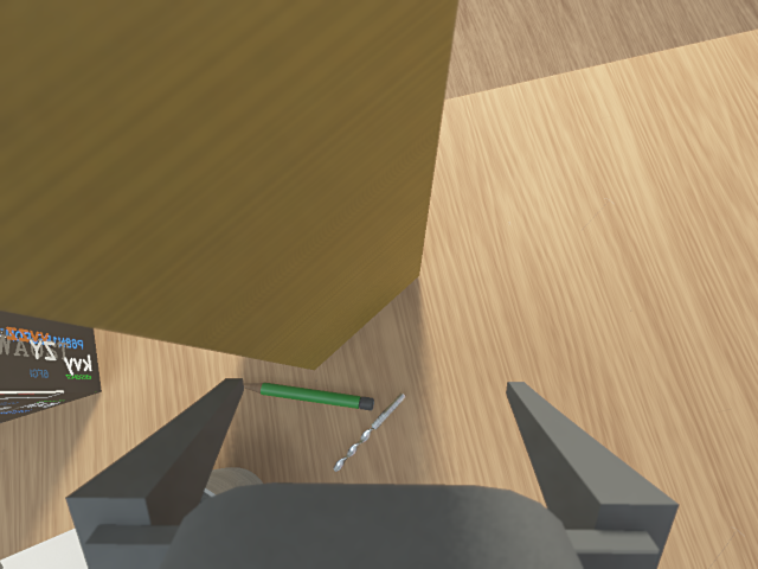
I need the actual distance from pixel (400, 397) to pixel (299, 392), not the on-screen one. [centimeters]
6 centimeters.
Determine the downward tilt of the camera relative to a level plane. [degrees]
76 degrees.
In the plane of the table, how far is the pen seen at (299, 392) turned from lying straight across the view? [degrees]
8 degrees.
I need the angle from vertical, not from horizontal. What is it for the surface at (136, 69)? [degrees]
0 degrees.
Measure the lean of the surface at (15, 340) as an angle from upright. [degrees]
0 degrees.
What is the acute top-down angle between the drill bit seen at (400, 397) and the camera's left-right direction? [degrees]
46 degrees.
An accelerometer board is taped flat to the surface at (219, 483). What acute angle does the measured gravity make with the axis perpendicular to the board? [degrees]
89 degrees.
